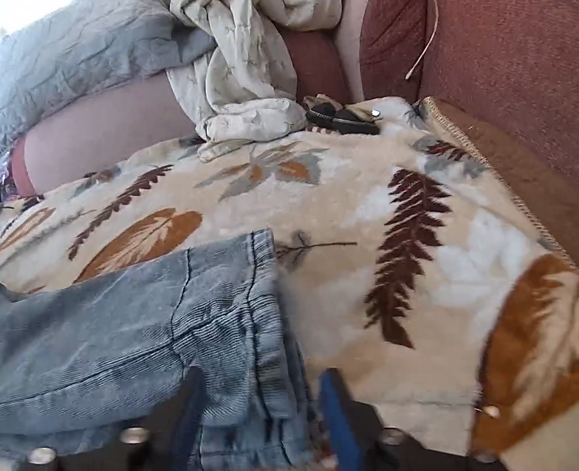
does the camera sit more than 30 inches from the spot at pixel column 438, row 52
nope
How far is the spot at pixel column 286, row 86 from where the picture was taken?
20.8 inches
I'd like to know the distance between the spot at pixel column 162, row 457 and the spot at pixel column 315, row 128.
18.6 inches
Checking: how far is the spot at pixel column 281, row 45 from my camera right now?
20.8 inches
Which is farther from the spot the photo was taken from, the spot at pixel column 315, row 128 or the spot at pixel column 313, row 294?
the spot at pixel column 315, row 128
